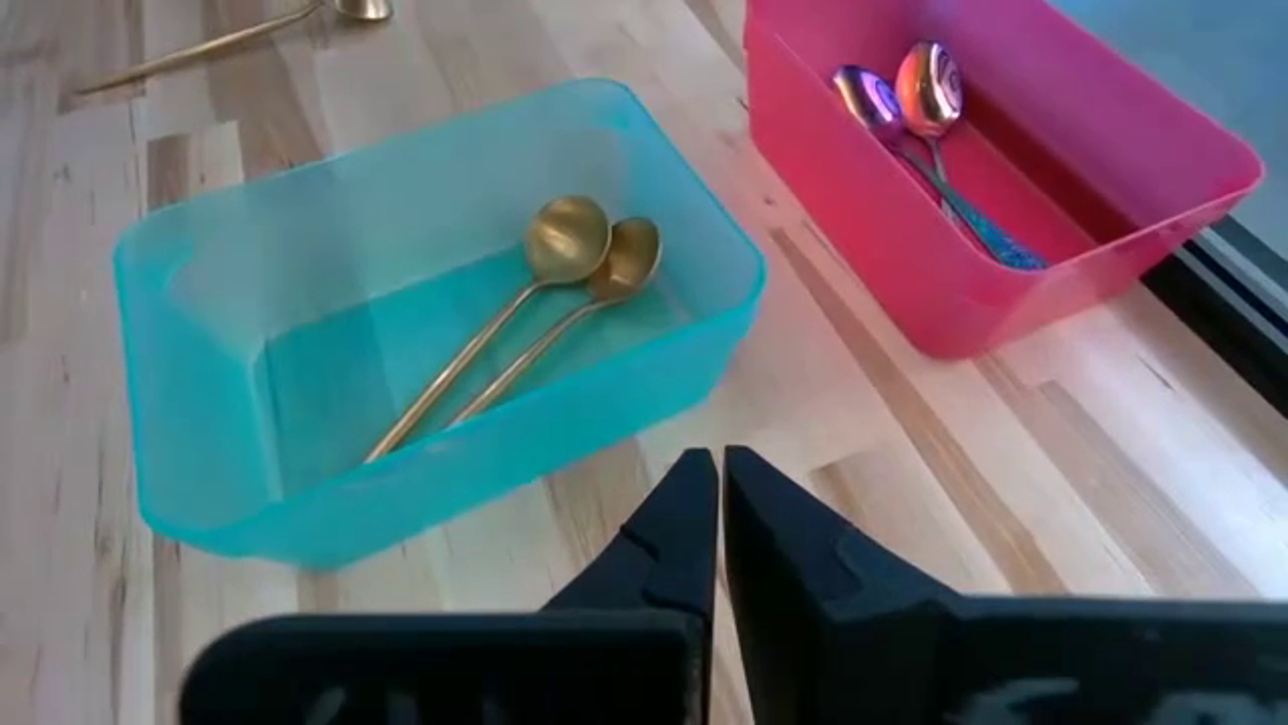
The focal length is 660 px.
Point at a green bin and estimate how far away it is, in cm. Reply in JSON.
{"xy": [435, 321], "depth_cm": 27.7}
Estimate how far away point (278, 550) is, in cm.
18.7
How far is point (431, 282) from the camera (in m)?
0.288
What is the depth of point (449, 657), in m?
0.035
